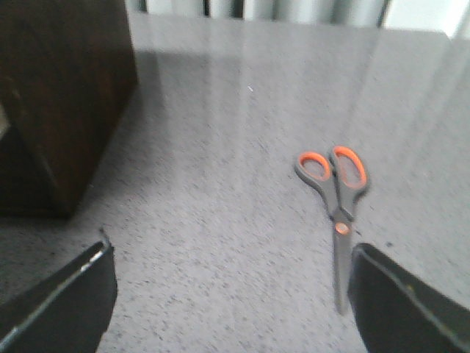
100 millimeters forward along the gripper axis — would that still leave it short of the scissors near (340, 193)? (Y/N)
Y
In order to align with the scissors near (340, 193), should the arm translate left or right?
right
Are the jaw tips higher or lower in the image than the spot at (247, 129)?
lower
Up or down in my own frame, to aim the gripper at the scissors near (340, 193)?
down
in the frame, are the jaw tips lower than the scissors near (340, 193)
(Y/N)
Y
